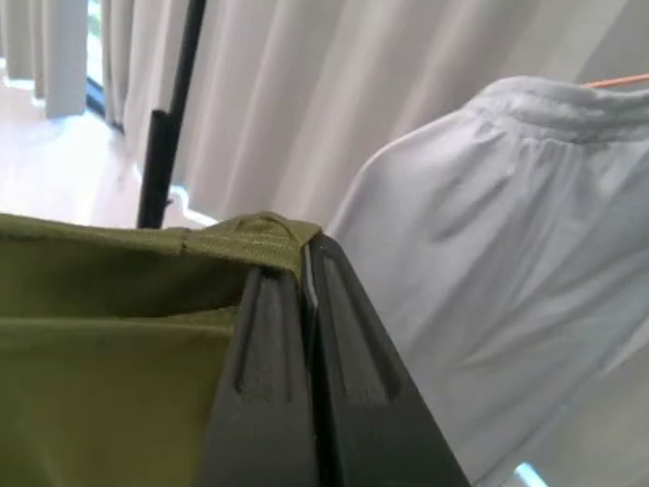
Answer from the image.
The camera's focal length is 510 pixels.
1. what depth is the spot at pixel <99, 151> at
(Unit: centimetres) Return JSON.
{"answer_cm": 183}
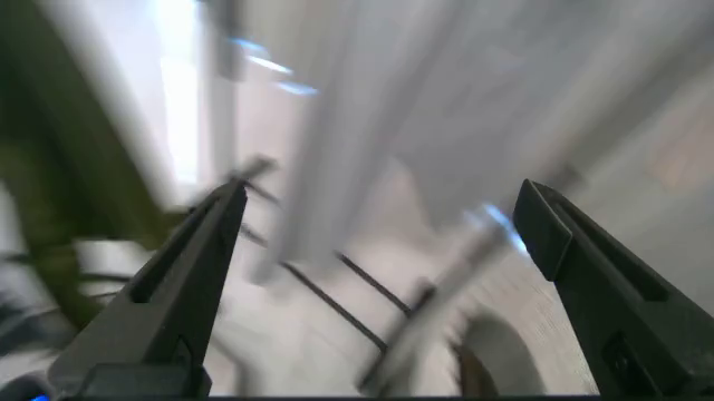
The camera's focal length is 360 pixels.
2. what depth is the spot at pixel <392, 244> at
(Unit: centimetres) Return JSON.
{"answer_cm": 126}
